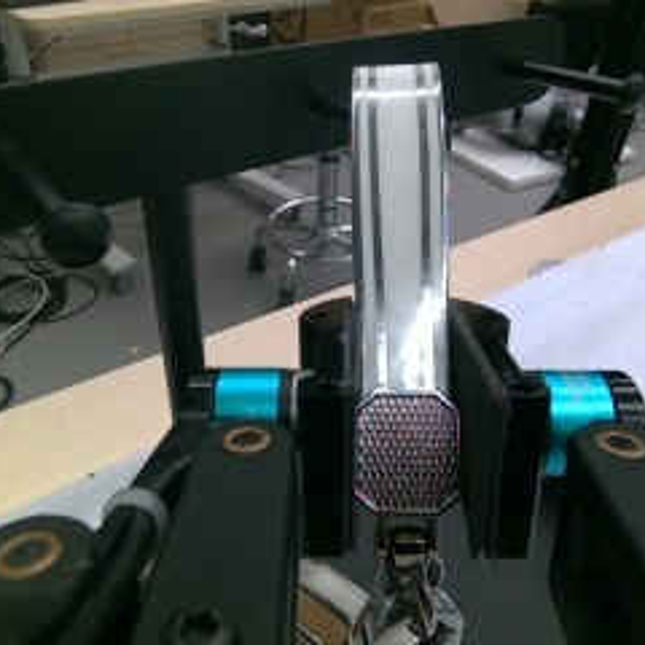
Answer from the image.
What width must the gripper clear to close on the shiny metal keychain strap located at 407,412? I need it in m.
Around 0.013 metres

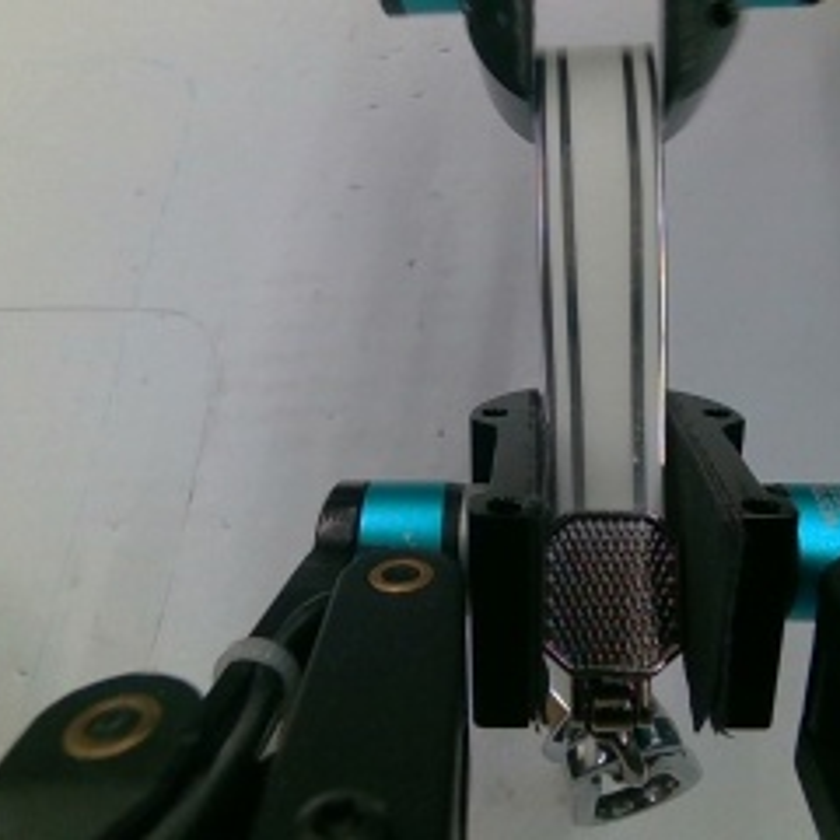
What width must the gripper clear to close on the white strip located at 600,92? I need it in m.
Around 0.014 metres

